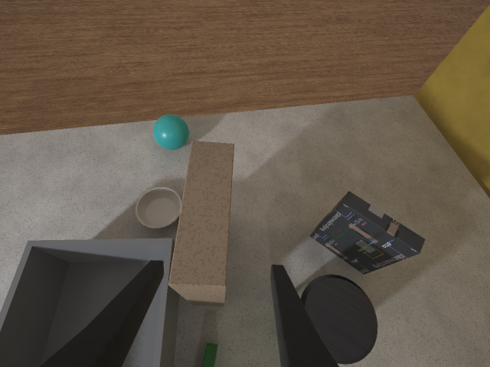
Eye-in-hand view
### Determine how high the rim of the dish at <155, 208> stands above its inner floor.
About 1.5 cm

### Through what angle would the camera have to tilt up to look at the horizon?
About 60°

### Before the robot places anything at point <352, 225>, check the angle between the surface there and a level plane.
About 90°

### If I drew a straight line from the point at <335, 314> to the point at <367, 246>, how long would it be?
About 10.9 cm

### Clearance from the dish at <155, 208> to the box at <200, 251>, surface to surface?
About 3.1 cm

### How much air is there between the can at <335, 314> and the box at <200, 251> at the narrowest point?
About 7.0 cm

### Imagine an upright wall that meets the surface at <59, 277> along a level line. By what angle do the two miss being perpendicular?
About 90°

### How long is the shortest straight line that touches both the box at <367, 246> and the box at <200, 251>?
About 12.3 cm

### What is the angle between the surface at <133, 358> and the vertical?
About 90°

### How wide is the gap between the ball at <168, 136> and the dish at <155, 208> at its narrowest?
About 6.9 cm

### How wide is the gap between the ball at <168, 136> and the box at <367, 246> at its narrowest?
About 24.8 cm

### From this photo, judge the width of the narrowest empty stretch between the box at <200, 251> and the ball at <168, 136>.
About 11.8 cm

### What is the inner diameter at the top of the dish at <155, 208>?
About 6.1 cm

